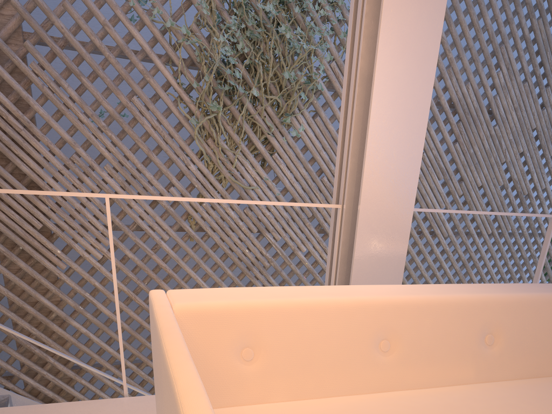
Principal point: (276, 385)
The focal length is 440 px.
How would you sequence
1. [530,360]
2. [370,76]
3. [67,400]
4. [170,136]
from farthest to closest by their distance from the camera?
[67,400] → [170,136] → [370,76] → [530,360]

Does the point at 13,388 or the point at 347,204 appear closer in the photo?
the point at 347,204

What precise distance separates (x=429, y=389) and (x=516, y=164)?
3.19 metres

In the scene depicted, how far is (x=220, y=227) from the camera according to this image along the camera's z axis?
8.48 feet

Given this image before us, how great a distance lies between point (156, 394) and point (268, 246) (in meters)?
2.15

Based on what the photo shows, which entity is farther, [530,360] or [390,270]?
[390,270]

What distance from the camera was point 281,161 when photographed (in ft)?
8.13

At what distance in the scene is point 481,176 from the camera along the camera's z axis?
10.1 feet

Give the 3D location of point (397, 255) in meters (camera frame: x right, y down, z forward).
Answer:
(0.31, -0.33, 1.13)

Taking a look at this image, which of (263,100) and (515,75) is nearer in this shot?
(263,100)

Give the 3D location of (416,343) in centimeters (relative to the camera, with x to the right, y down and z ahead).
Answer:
(25, -7, 77)

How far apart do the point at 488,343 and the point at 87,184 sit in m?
2.06

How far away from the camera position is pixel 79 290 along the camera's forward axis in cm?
231

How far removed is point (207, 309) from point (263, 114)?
6.98ft

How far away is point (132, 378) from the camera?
266 centimetres

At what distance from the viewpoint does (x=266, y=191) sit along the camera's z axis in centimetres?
251

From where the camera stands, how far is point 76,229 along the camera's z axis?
220cm

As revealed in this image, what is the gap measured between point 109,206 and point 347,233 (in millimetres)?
580

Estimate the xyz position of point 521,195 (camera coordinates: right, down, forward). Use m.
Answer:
(1.82, -1.40, 3.28)

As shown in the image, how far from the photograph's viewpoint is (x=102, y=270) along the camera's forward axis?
231 centimetres

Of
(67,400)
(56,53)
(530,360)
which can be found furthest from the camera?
(67,400)

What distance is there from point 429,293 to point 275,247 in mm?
1988

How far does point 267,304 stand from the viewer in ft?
2.27
